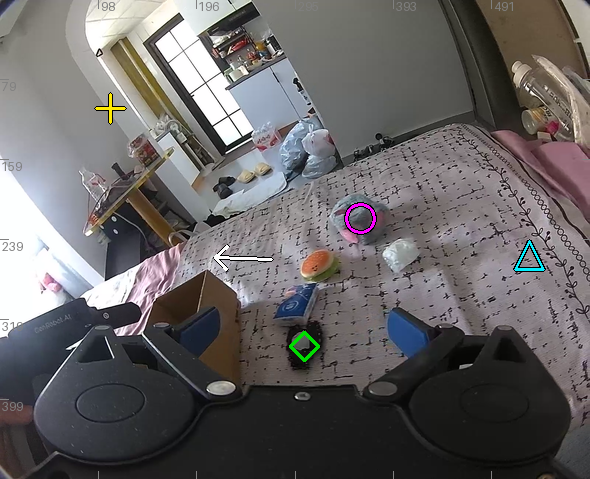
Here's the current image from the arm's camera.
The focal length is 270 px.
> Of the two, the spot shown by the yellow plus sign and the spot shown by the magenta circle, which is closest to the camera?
The spot shown by the magenta circle, I think.
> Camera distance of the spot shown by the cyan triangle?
Estimated at 26.4 centimetres.
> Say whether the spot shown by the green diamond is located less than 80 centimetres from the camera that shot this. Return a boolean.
True
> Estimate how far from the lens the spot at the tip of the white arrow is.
67.3 centimetres or so.
